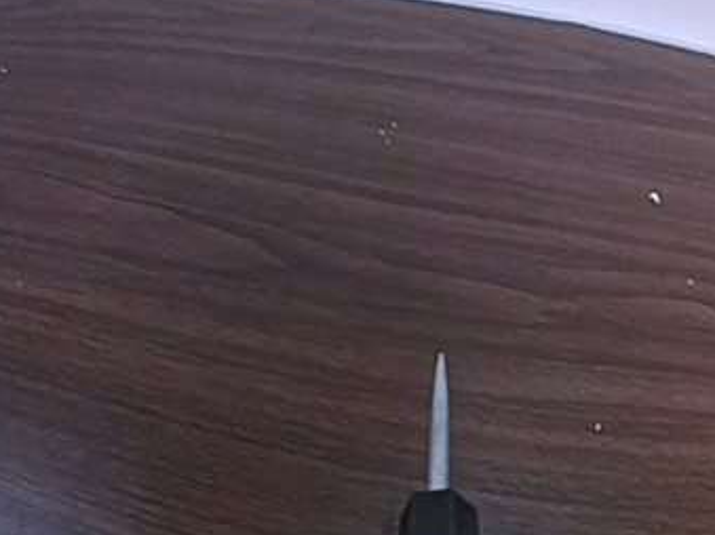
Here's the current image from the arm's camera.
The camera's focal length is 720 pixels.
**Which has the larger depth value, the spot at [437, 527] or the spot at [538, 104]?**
The spot at [538, 104], by depth.

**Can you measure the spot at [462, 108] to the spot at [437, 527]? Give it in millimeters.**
Just about 301 millimeters.

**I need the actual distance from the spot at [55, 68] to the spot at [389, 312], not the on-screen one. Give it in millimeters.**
I'd say 274 millimeters.

